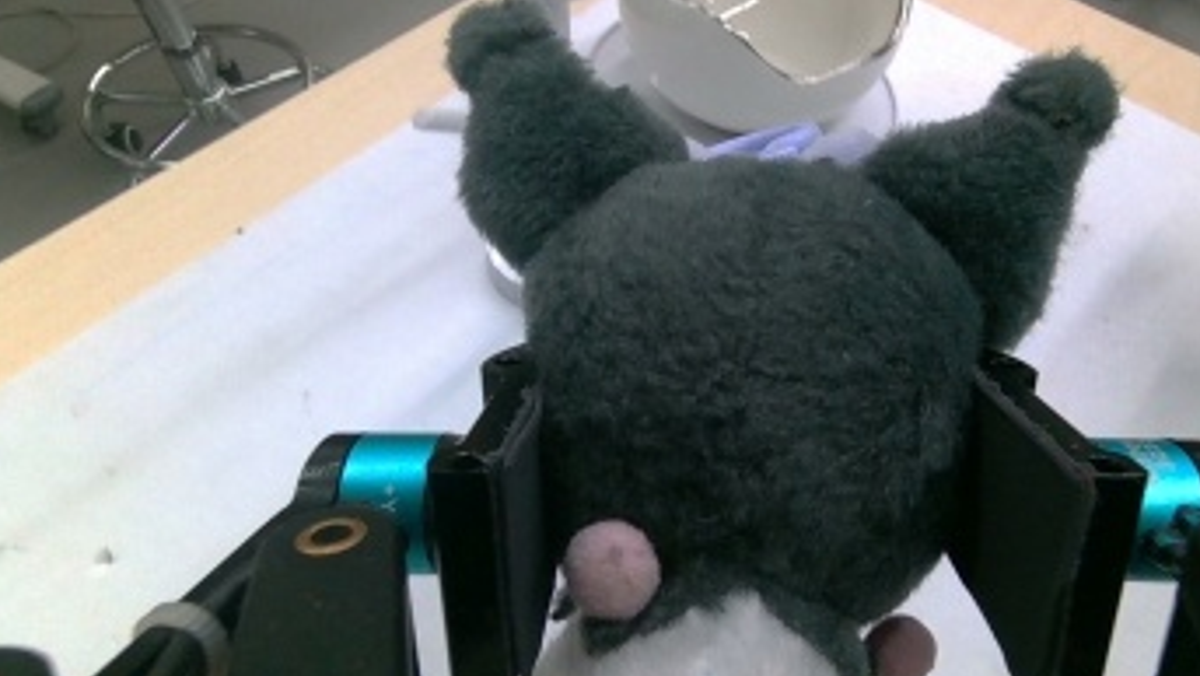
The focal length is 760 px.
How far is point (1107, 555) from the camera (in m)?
0.072
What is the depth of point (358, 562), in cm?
6.3
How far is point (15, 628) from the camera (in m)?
0.245
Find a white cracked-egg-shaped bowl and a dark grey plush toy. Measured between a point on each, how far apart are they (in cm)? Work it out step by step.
White cracked-egg-shaped bowl: pixel (781, 8), depth ≈ 38.8 cm
Dark grey plush toy: pixel (757, 323), depth ≈ 7.4 cm
Difference across the image ≈ 18.3 cm
Depth difference = 38.8 − 7.4 = 31.4 cm
Distance = √(difference across the image² + depth difference²) = √(18.3² + 31.4²) = 36.3 cm
